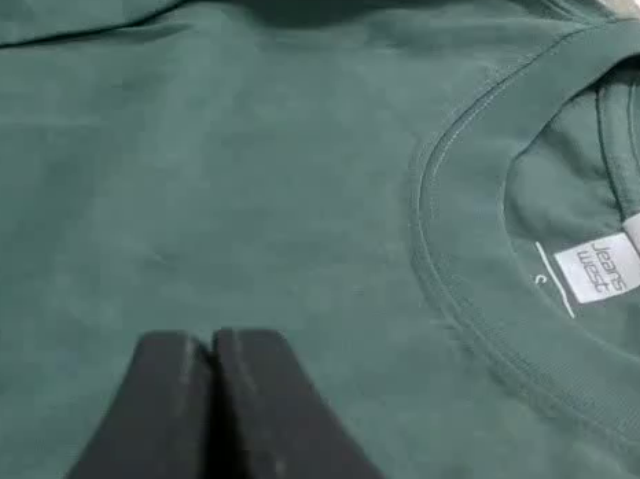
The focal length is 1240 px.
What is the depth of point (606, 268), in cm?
33.6
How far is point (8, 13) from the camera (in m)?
0.484
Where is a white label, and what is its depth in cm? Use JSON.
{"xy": [599, 266], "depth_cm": 33.7}
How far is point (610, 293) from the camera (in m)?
0.329
